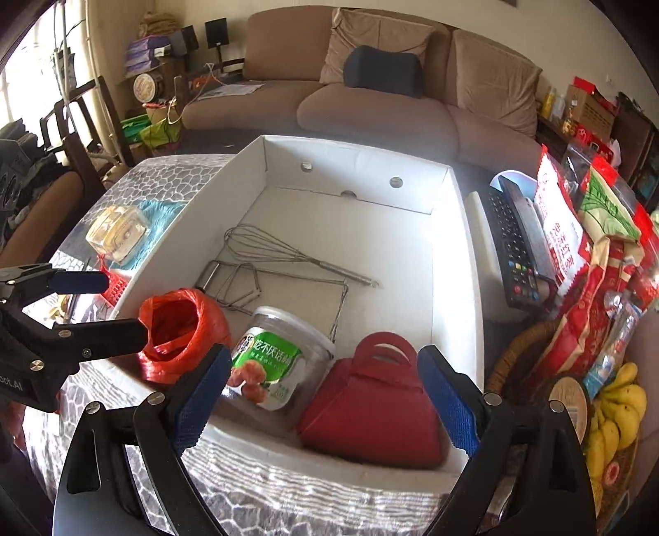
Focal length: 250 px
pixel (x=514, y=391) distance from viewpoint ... 22 cm
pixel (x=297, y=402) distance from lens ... 18 cm
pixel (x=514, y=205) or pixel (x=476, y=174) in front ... Pixel (x=514, y=205)
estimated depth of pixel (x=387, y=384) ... 19 cm
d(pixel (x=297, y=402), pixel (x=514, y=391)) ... 25 cm
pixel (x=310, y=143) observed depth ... 36 cm
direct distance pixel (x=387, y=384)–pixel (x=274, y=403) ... 9 cm
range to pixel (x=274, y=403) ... 17 cm
